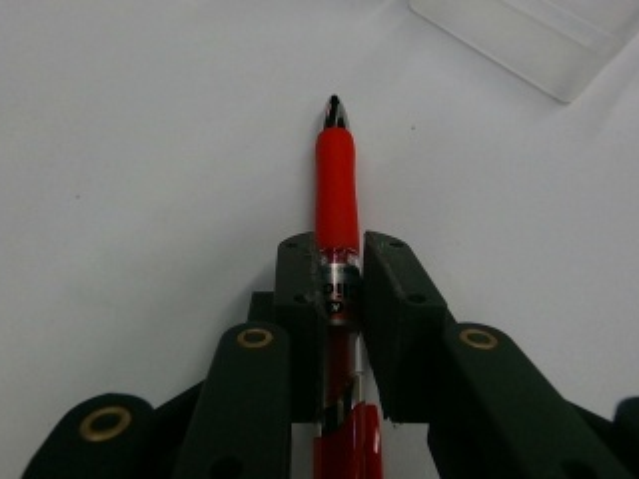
**Work out how far the red pen @ column 336, row 184 is from the camera's viewpoint. I need it in meters. No need to be exact. Leave out the unit.**
0.10

**Depth reading at point column 78, row 306, in meters? No need to be exact. Leave out the unit.**
0.12

**Which one's nearer, point column 556, row 184 or point column 198, row 342?**
point column 198, row 342

**I'd like the distance from the camera to point column 292, row 184. I need it in meters. No need to be exact. Leave out the unit.**
0.14

**Determine whether point column 184, row 44 or point column 74, row 334 is closer to the camera.**
point column 74, row 334

**Estimate depth: point column 518, row 100. I need it in meters. No need to be exact. Leave out the unit.**
0.15

**What is the direct line distance between the red pen @ column 336, row 184 and point column 198, row 342, in meters? No need to be exact. Leave out the unit.**
0.06

